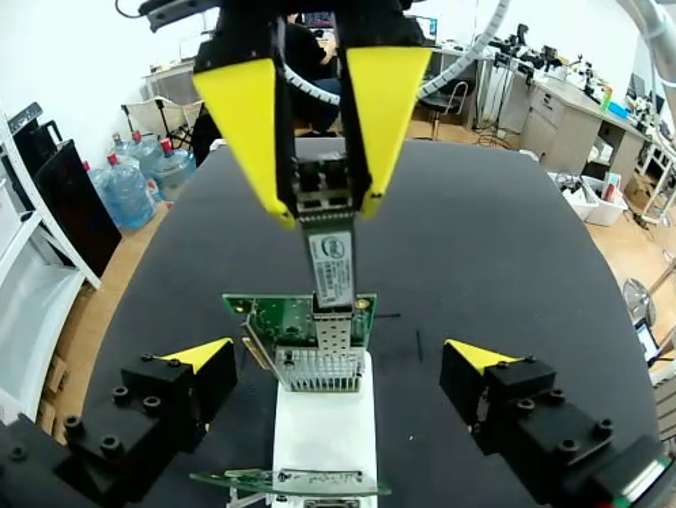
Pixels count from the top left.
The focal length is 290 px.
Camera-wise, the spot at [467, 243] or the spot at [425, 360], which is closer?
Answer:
spot at [425, 360]
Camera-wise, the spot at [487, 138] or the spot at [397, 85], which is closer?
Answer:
spot at [397, 85]
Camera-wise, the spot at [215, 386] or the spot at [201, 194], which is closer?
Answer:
spot at [215, 386]
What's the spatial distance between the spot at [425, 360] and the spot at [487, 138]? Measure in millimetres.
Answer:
2528
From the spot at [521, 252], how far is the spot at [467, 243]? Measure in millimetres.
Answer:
83
